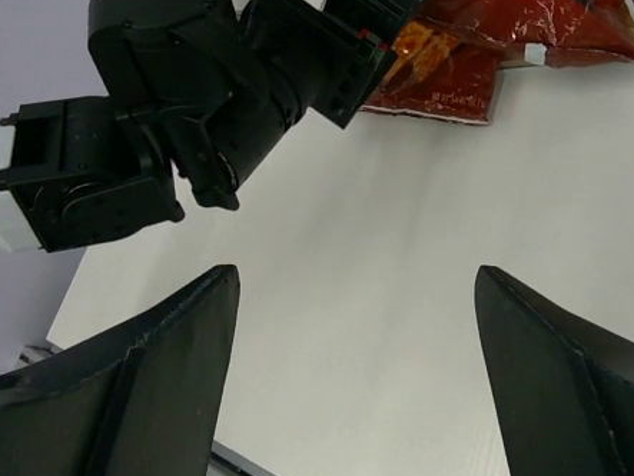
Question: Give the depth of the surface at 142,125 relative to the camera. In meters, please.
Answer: 0.288

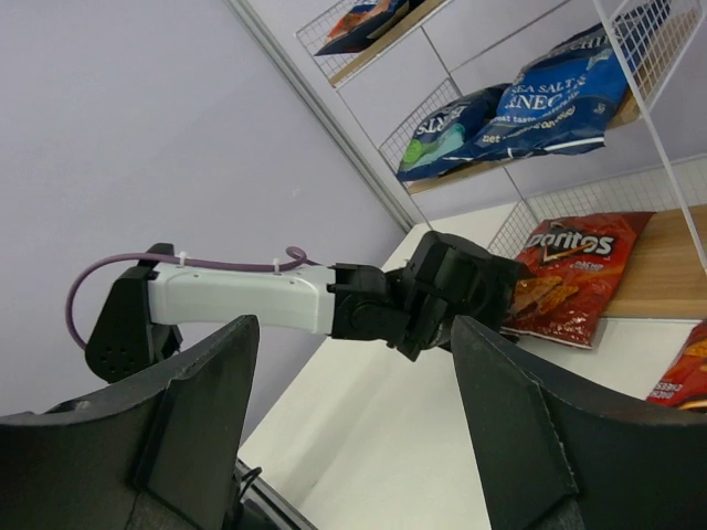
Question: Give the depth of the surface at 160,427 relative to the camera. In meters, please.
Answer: 0.078

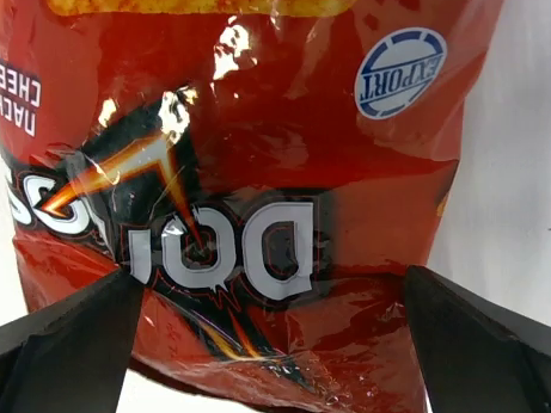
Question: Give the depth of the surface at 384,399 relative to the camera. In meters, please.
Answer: 0.144

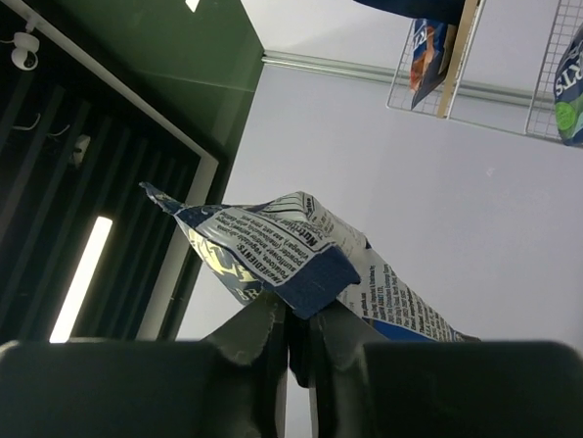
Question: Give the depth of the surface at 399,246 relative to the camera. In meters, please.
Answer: 0.908

